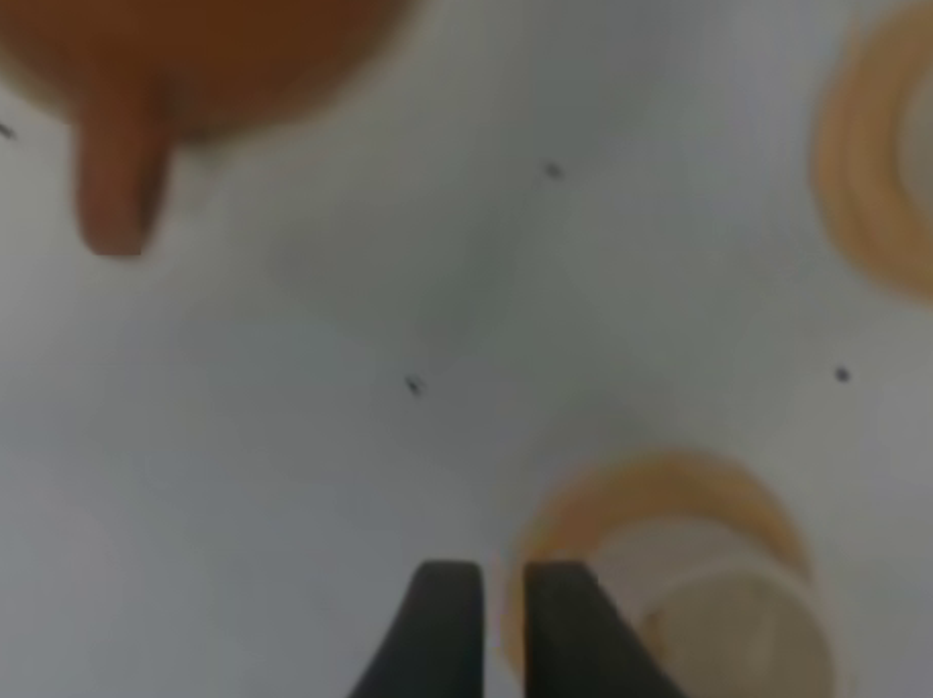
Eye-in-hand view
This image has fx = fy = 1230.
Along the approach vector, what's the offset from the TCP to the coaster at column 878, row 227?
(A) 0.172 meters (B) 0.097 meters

A

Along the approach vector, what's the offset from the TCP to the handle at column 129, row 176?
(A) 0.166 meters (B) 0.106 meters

B

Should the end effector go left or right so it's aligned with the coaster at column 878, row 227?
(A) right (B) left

A

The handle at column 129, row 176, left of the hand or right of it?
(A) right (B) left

B

